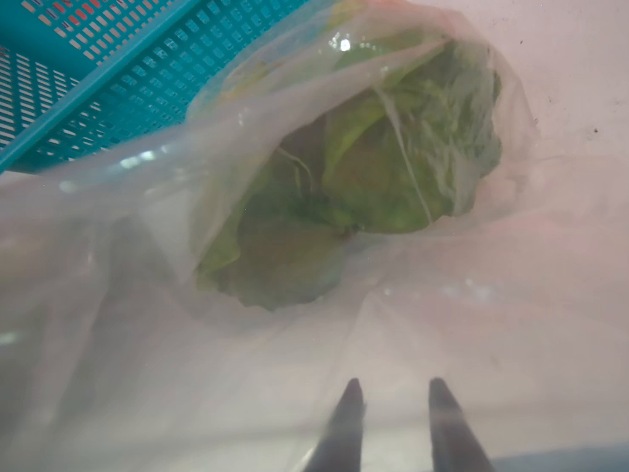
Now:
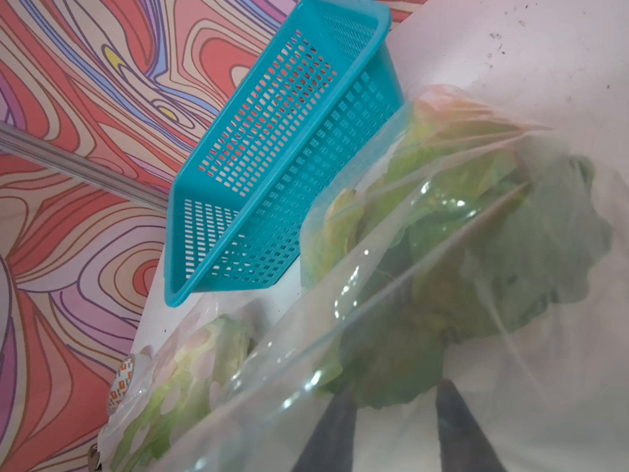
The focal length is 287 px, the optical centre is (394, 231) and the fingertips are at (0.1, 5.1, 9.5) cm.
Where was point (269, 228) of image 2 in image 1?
[140, 108]
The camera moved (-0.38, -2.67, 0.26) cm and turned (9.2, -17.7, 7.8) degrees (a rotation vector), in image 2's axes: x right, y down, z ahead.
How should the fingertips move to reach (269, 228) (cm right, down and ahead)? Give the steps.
Same point in image 1: (140, 108)
Lens distortion: small, but non-square pixels can throw off triangulation
Depth ≈ 30.8 cm
Right of the camera = (x − centre x) × depth / focal length = (269 − 394) × 30.8 / 287 = -13.4 cm
Down from the camera = (y − centre y) × depth / focal length = (228 − 231) × 30.8 / 287 = -0.3 cm
From the fingertips = (right, down, depth) − fingertips = (-13.4, -0.3, 30.8) − (0.1, 5.1, 9.5) = (-13.5, -5.4, 21.3) cm
Would the fingertips close on that exact spot? no
